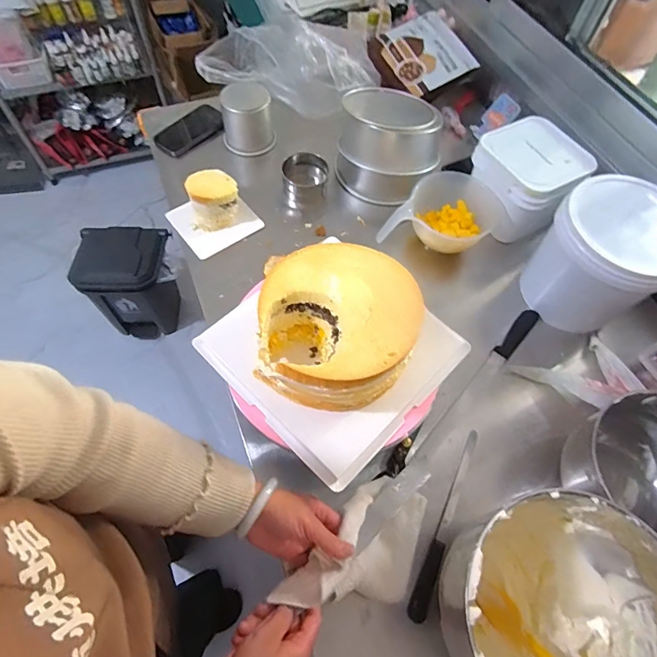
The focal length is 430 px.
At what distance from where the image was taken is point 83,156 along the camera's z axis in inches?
67.64

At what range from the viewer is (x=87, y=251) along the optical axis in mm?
1260

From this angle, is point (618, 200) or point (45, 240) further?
point (45, 240)

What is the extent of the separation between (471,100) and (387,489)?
94.1 centimetres

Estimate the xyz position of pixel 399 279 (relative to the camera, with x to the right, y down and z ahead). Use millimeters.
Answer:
(84, -58, 511)

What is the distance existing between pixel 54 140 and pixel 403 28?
1.36 metres

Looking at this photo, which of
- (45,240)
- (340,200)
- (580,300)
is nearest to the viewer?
(580,300)

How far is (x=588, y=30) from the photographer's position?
812 millimetres

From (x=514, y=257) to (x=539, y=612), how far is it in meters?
0.64

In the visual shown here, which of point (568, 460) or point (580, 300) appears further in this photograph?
point (580, 300)

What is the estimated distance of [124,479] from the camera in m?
0.39

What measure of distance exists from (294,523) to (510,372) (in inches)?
17.40

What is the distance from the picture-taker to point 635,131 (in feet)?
2.77

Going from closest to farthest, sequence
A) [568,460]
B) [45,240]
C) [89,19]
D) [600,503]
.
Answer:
[600,503]
[568,460]
[89,19]
[45,240]

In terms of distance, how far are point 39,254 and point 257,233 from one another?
132.0 cm

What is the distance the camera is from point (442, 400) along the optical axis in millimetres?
686

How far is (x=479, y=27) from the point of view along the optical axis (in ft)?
3.54

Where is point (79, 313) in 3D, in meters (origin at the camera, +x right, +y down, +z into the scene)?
(-0.895, -0.054, 1.554)

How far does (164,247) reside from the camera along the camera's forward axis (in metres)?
1.31

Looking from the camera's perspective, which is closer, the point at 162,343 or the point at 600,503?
the point at 600,503

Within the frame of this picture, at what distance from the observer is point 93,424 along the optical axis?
14.68 inches

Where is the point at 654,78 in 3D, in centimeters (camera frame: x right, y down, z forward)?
(163.8, -125.6, 217.4)

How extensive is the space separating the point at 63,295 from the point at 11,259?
338mm
